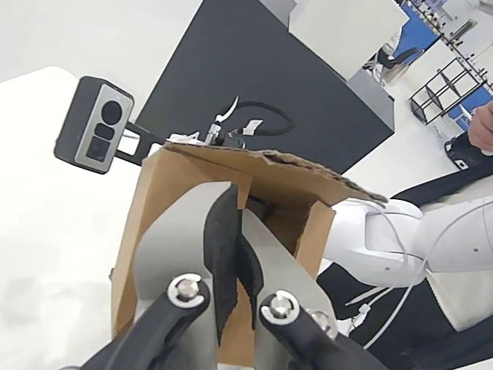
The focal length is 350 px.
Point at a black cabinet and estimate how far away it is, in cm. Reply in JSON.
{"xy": [247, 44], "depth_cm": 110.3}
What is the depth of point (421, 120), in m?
5.510
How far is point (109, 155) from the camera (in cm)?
26.9
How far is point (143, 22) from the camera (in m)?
2.385
